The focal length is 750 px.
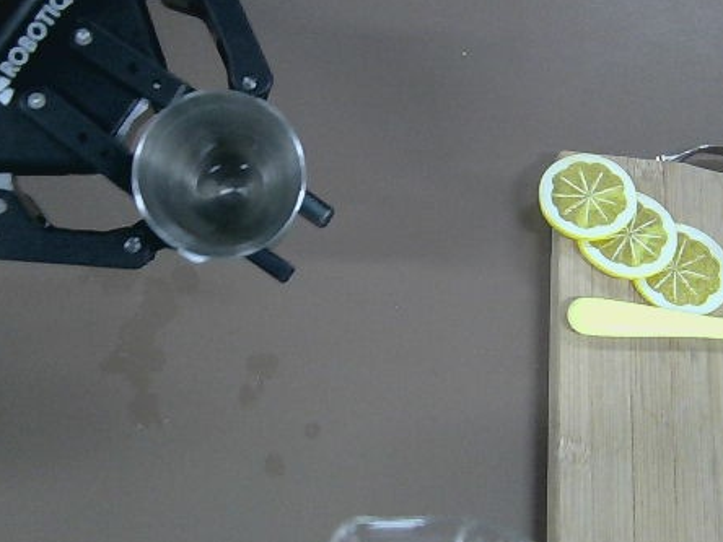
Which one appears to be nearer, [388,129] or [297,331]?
[297,331]

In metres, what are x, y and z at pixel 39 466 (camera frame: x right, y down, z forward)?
(-0.176, 0.107, 0.410)

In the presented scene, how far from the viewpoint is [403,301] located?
1.477 ft

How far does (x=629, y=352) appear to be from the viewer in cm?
42.4

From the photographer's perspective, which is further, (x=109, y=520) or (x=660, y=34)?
(x=660, y=34)

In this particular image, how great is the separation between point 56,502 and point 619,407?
31.0cm

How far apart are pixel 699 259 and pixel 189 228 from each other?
1.058ft

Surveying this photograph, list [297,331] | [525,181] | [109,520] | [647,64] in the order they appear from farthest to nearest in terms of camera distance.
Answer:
[647,64] > [525,181] > [297,331] > [109,520]

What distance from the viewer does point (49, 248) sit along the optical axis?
24.7 centimetres

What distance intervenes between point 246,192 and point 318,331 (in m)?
0.20

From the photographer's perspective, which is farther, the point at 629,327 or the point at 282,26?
the point at 282,26

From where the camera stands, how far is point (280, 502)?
0.41m

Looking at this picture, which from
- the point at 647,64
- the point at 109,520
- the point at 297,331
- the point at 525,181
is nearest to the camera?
the point at 109,520

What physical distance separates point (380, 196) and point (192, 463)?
0.20 meters

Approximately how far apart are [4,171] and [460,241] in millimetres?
284

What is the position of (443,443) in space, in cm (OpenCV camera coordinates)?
(4.6, 9.7, 42.1)

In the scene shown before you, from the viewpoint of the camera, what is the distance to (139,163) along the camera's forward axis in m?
0.23

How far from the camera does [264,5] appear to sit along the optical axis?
20.71 inches

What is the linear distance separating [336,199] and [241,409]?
0.14 m

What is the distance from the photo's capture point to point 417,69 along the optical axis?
0.51 meters

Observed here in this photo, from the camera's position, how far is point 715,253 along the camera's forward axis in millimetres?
443

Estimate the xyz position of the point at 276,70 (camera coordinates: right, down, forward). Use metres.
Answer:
(-0.057, -0.135, 0.507)

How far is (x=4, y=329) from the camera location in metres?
0.44
